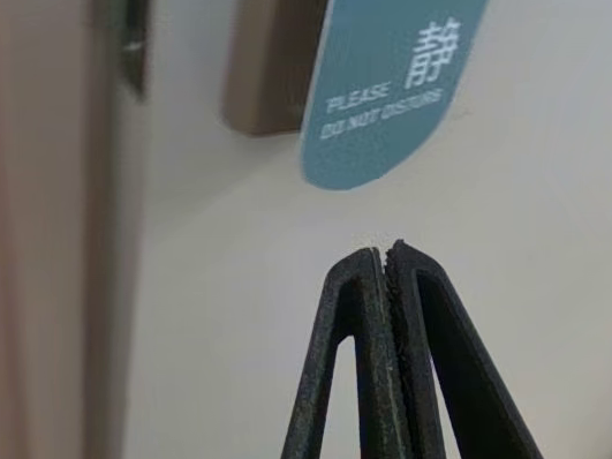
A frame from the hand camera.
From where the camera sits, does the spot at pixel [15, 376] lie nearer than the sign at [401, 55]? no
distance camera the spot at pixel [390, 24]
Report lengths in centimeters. 27.2
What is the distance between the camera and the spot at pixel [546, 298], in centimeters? 65.0
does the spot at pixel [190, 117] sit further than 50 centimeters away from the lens no
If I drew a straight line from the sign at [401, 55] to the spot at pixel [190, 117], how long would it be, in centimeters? 10.5
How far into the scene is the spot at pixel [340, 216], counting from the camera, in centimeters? 43.5
